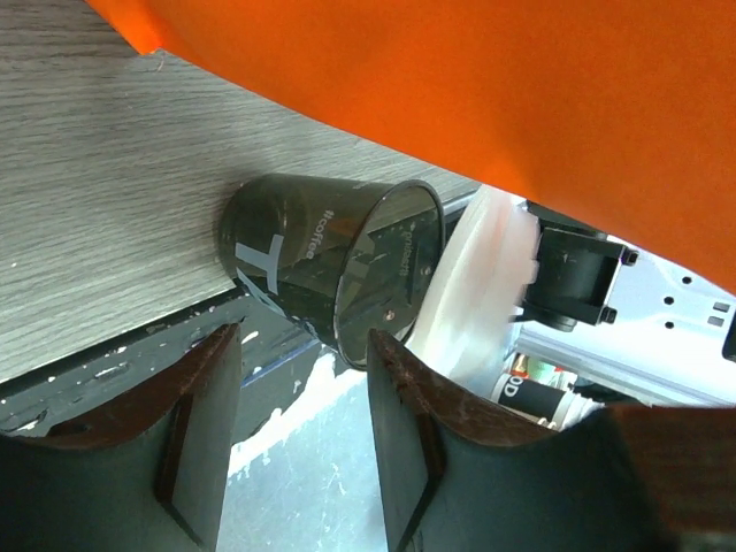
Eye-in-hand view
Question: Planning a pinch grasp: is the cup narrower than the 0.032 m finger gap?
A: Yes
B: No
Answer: B

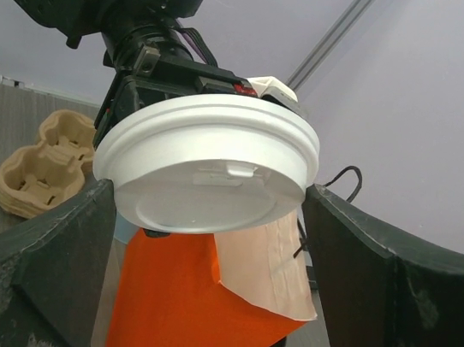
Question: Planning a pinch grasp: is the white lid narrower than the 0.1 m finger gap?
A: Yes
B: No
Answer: A

